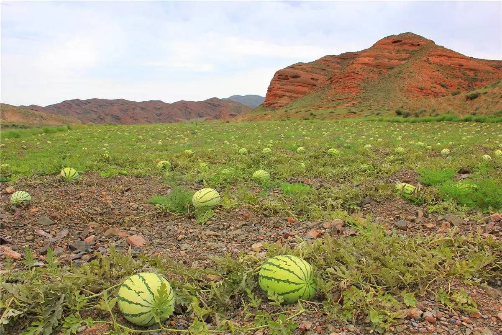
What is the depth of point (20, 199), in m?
4.65
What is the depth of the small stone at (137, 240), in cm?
355.3
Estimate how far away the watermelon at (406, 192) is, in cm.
456.2
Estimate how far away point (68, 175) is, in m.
5.92
